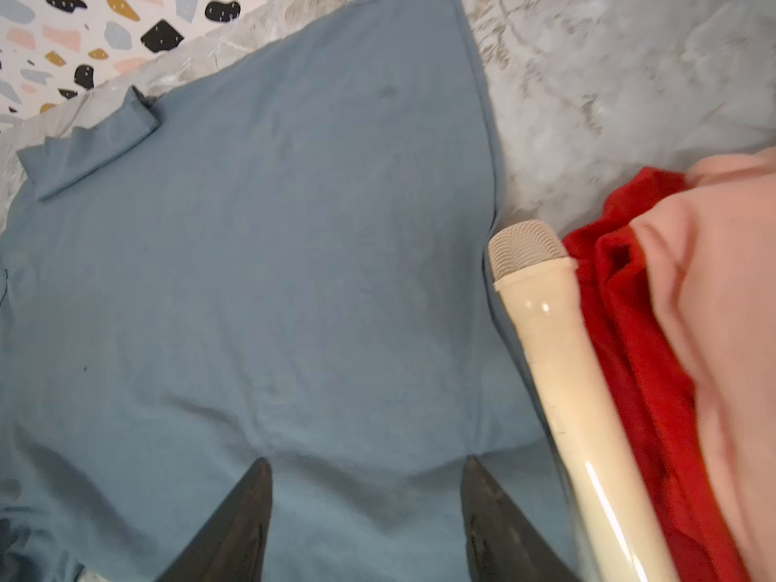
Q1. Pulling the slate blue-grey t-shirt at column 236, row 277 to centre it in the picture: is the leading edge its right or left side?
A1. right

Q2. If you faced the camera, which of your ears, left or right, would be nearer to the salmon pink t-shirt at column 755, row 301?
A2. left

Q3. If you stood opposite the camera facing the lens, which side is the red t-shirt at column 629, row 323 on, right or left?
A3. left

